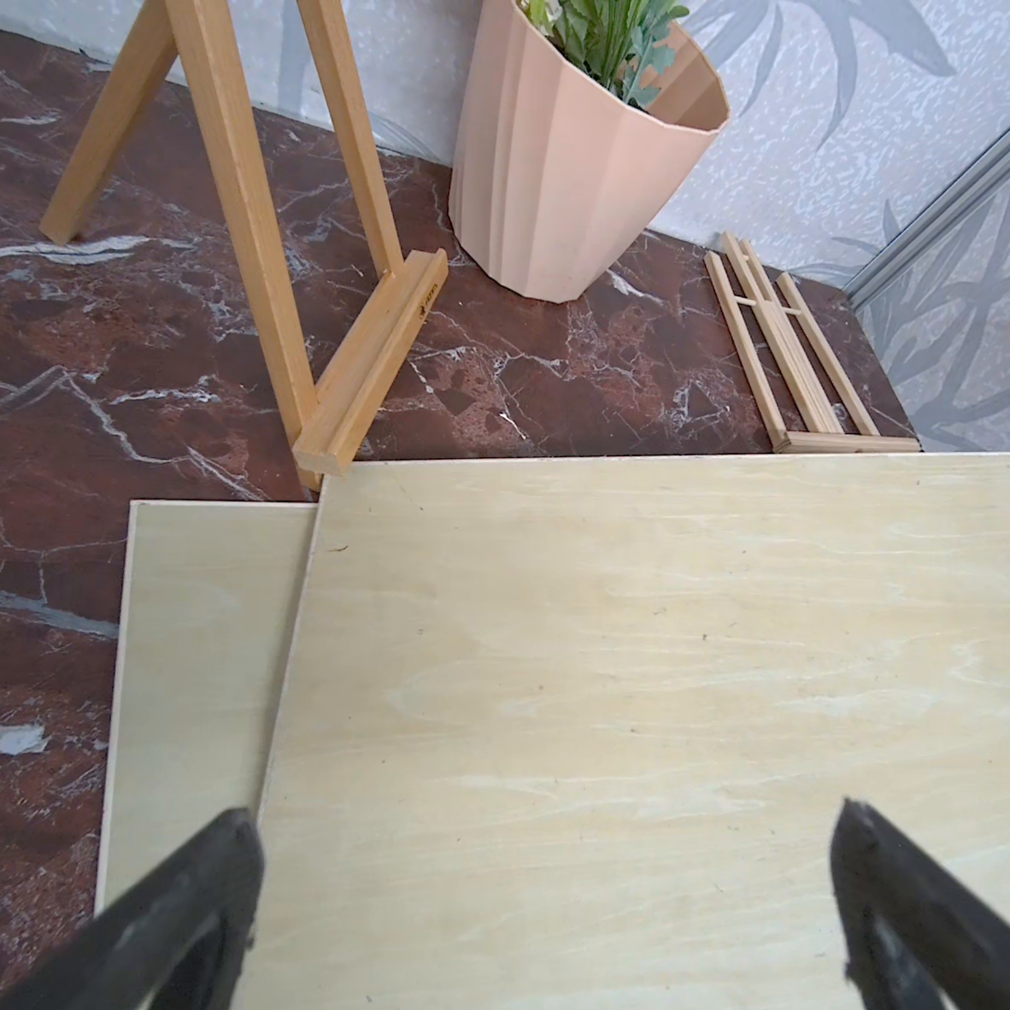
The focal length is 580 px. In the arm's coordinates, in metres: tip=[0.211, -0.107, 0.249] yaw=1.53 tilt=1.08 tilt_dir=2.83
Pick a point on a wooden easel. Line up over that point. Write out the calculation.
Wooden easel: pixel (250, 223)
Spot straight below the gripper: (344, 866)
Error right in the image ~ -0.093 m
Error up in the image ~ 0.224 m
Image right, in the arm's axes = (cos(yaw), sin(yaw)) = (cos(1.53), sin(1.53)) = (0.041, 0.999)
Image up, in the arm's axes = (-sin(yaw), cos(yaw)) = (-0.999, 0.041)
Move = error right * image right + error up * image up = -0.093 * (0.041, 0.999) + 0.224 * (-0.999, 0.041) = (-0.228, -0.084) m
Target = tip + move = (0.211, -0.107) + (-0.228, -0.084) = (-0.017, -0.191) m
Length of the move = sqrt((-0.228)**2 + (-0.084)**2) = 0.243 m
Lined up to begin with (within 0.02 m)? 0.243 >= 0.02, so no
